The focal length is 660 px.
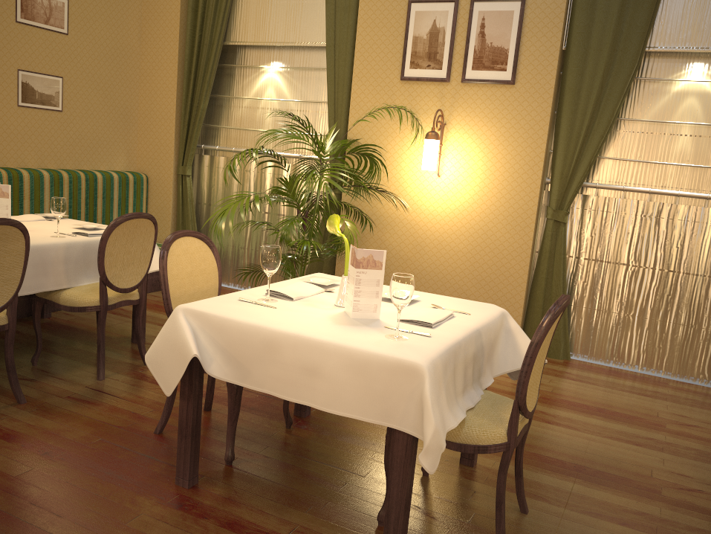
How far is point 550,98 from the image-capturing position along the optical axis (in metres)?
4.83

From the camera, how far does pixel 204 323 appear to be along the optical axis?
245cm

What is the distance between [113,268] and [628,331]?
144 inches

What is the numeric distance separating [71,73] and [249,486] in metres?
4.54

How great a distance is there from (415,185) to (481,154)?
0.59m

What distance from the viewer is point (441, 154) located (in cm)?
518

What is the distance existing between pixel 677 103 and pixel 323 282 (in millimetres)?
3152

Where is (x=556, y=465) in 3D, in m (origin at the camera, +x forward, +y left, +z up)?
(3.18, -0.98, -0.96)

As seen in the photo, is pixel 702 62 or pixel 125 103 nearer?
pixel 702 62

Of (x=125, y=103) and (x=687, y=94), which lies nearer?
(x=687, y=94)

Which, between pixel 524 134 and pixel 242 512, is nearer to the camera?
pixel 242 512

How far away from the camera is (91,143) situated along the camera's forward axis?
20.0ft

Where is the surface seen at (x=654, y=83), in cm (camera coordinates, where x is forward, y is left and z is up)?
(473, -214, 131)

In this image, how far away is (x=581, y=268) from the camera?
5033 millimetres

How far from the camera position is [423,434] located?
6.68ft

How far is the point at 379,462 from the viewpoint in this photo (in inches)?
119

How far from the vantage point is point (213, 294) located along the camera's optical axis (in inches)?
129

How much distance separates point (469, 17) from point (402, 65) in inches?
24.5

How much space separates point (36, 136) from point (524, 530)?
4992 mm

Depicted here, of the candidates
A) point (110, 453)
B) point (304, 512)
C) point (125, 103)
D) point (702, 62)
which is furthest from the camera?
point (125, 103)

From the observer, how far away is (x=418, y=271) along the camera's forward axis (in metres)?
5.43

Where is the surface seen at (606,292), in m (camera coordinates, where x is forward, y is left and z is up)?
(4.97, -1.89, -0.19)

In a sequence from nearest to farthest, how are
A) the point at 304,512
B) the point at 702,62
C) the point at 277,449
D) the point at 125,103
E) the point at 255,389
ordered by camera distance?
the point at 255,389, the point at 304,512, the point at 277,449, the point at 702,62, the point at 125,103
